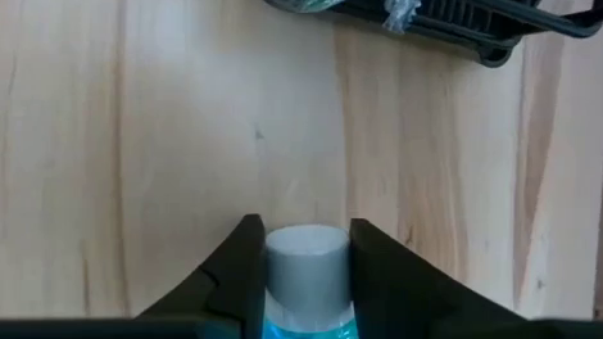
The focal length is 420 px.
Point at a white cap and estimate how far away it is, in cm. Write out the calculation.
Pixel: (308, 304)
Edges: (309, 225), (309, 331)
Size in pixels = 331 - 225 = 106 px
Physical size: about 2.5 cm
Depth = focal length * physical size / size in pixels = 420 * 2.5 / 106 = 9.9 cm
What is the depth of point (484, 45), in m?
0.114
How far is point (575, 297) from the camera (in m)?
0.153
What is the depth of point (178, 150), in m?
0.103
